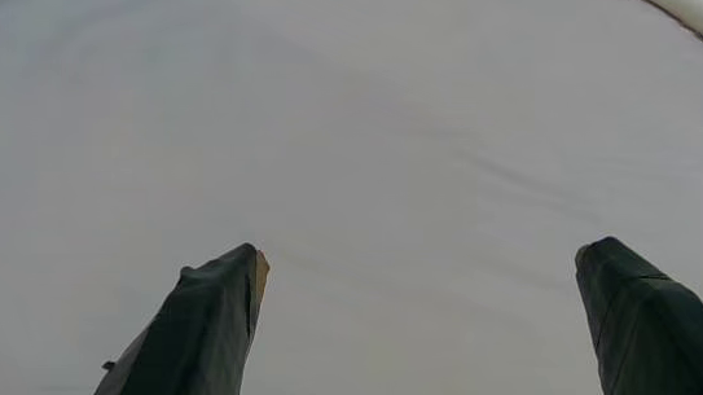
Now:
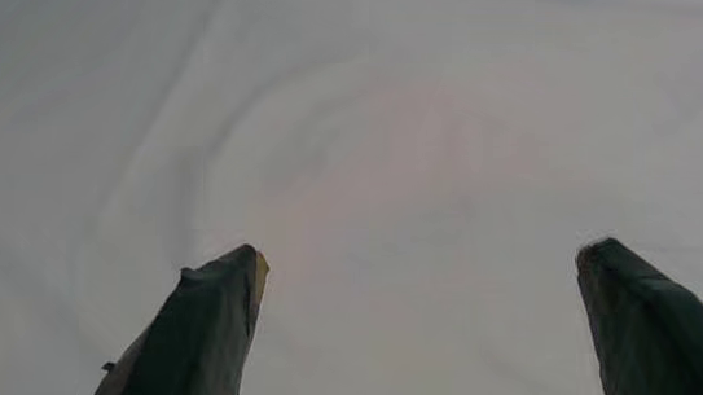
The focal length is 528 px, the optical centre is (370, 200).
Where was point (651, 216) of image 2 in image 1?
[408, 90]
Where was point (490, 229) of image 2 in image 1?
[255, 104]
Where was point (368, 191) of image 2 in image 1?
[124, 73]
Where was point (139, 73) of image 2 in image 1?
out of view
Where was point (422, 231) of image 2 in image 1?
[184, 107]
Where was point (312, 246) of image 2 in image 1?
[56, 126]
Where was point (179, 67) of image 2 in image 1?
out of view
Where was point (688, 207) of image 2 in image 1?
[439, 83]
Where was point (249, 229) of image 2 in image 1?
out of view
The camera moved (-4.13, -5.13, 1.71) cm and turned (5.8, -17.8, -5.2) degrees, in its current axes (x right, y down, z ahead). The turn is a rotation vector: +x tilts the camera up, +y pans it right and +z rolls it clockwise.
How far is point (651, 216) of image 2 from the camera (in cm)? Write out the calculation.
Match in image 1: (408, 90)
Lens distortion: small
With the camera's turn undone = (408, 90) rotated by (-5.8, 17.8, 5.2) degrees = (589, 151)
Parallax in y = 151 - 216 = -65 px
Pixels from centre = 151 - 200 = -49 px
Depth = (focal length × move down - pixels from centre × move ahead) / parallax = (528 × (-5.13) - (-49) × 1.71) / (-65) = (-2708.64 - (-83.79)) / (-65) = -2624.85 / (-65) = 40.4 cm
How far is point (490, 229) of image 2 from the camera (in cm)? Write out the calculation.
Match in image 1: (255, 104)
Lens distortion: small
With the camera's turn undone = (255, 104) rotated by (-5.8, 17.8, 5.2) degrees = (428, 158)
Parallax in y = 158 - 229 = -71 px
Pixels from centre = 158 - 200 = -42 px
Depth = (focal length × move down - pixels from centre × move ahead) / parallax = (528 × (-5.13) - (-42) × 1.71) / (-71) = (-2708.64 - (-71.82)) / (-71) = -2636.82 / (-71) = 37.1 cm
